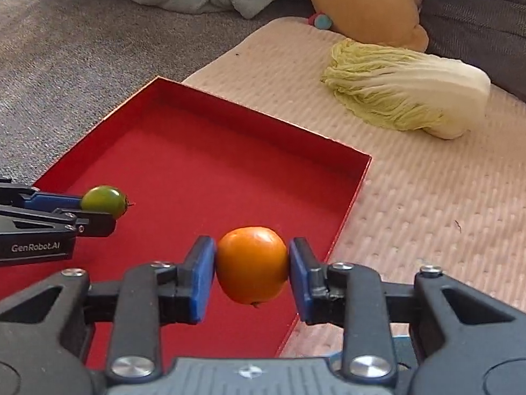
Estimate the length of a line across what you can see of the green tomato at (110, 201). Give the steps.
Physical span ~ 3.5 cm
Opposite edges: (84, 195), (128, 206)
Span in pixels = sqrt((128 - 84)**2 + (206 - 195)**2) = 45 px
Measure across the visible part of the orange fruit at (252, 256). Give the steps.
Physical span ~ 2.8 cm
Opposite edges: (252, 226), (252, 304)
Span in pixels = 304 - 226 = 78 px
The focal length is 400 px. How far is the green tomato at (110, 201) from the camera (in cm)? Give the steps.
Depth = focal length * physical span / span in pixels = 400 * 3.5 / 45 = 31.1 cm
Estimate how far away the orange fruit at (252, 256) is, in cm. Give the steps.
Depth = focal length * physical span / span in pixels = 400 * 2.8 / 78 = 14.4 cm
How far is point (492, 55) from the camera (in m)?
0.498
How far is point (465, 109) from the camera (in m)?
0.378
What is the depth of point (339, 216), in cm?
33.9
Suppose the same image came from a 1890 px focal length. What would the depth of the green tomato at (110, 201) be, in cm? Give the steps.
Depth = focal length * physical span / span in pixels = 1890 * 3.5 / 45 = 147.0 cm
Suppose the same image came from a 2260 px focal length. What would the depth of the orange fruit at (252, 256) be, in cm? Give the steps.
Depth = focal length * physical span / span in pixels = 2260 * 2.8 / 78 = 81.1 cm
